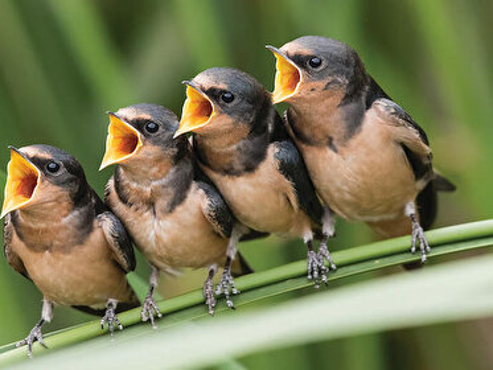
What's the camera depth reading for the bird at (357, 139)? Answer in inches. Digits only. 21.2
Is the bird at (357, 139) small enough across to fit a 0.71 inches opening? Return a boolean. False
